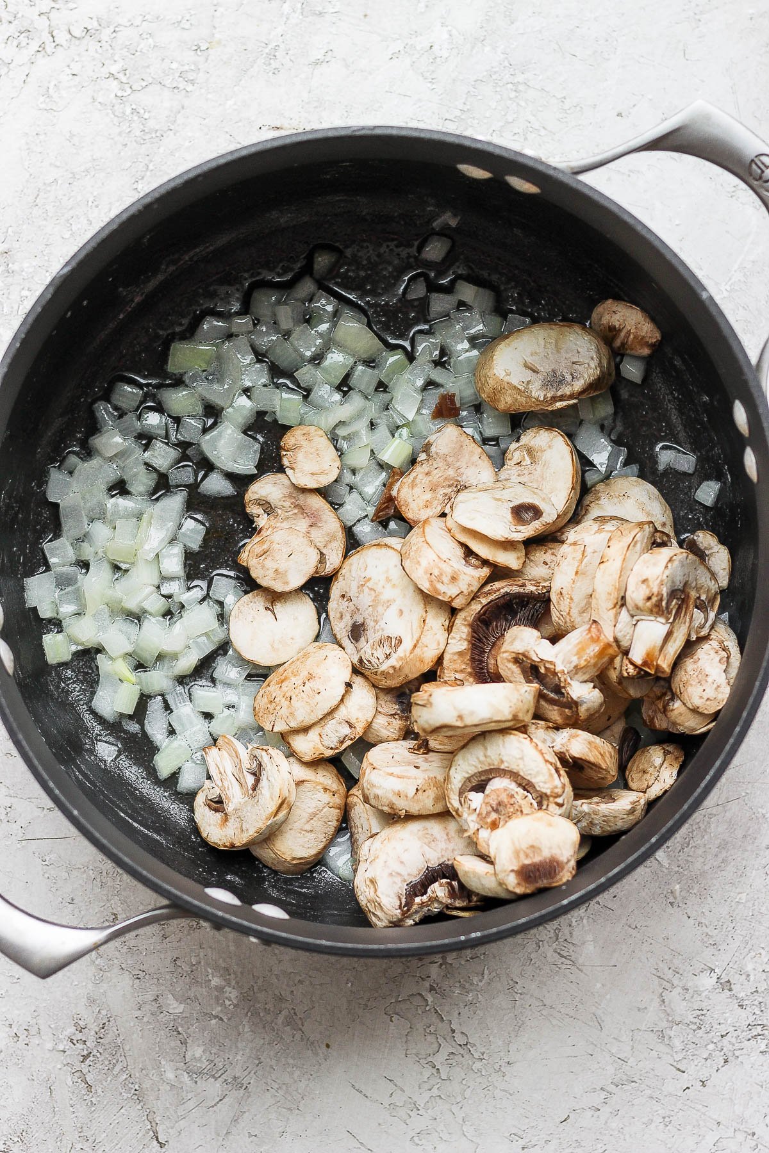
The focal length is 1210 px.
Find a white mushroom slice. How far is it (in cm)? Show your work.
Position in the image: (543, 368)
Opposite edges: (475, 378), (611, 357)
Size in the image = sqrt((611 - 475)^2 + (378 - 357)^2) = 138 px
Real size: about 4.5 cm
Depth = focal length * real size / size in the image = 1210 * 4.5 / 138 = 39.5 cm
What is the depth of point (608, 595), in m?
0.357
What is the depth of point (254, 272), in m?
0.415
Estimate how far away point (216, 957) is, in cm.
40.9
